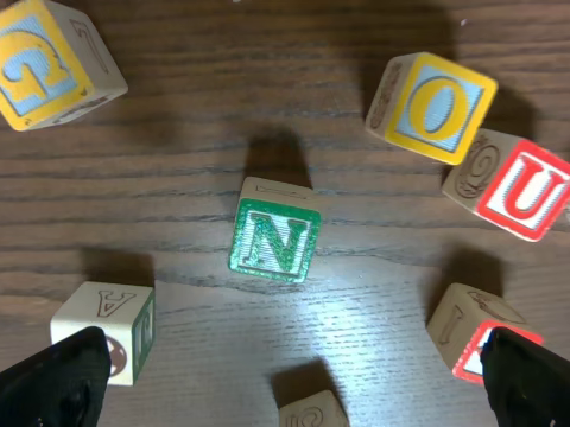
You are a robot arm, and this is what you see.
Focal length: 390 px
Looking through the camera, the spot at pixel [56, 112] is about 0.121 metres away.
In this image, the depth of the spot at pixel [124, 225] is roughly 0.166 metres.
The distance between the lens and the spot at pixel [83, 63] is 0.119 metres.
